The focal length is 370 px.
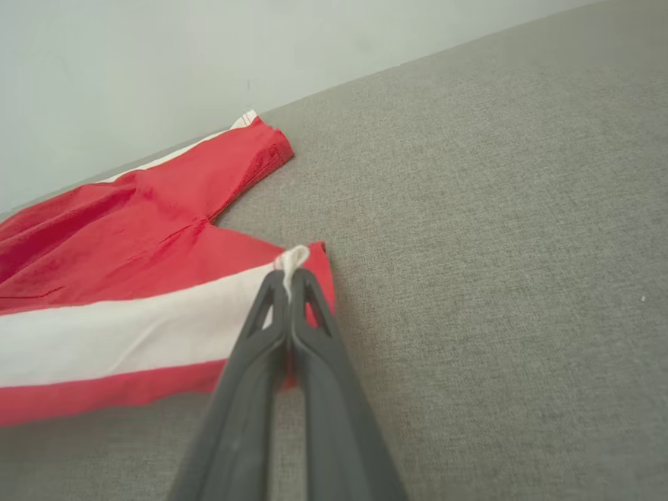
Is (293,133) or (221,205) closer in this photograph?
(221,205)

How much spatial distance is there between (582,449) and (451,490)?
4.6 centimetres

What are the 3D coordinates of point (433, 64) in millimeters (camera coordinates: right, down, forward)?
(96, -183, 381)

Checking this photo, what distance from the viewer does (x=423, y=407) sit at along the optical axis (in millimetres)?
150

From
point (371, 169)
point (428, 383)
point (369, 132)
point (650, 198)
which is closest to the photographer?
point (428, 383)

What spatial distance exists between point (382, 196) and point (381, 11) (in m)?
0.41

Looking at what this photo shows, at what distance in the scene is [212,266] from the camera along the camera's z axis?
0.744 feet

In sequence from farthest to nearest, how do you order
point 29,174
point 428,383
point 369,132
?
point 29,174
point 369,132
point 428,383

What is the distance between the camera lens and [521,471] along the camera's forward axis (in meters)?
0.13

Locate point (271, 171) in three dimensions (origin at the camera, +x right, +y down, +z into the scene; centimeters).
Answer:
(-5.2, -6.5, 30.5)

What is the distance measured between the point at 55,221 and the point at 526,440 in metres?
0.37

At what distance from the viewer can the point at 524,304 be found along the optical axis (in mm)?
166

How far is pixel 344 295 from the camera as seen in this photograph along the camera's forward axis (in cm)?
19.6

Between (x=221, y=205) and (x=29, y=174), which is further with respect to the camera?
(x=29, y=174)

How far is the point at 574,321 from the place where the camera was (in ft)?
0.51

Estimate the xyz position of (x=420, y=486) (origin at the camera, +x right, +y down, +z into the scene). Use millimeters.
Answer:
(32, 87, 132)

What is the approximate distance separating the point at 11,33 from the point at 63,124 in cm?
14.8

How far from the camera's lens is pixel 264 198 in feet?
0.91

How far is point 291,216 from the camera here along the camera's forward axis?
0.25m

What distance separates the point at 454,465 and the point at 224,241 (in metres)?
0.18

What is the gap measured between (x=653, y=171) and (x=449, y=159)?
4.03 inches

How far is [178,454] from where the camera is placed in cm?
16.5

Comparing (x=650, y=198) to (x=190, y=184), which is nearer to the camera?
(x=650, y=198)
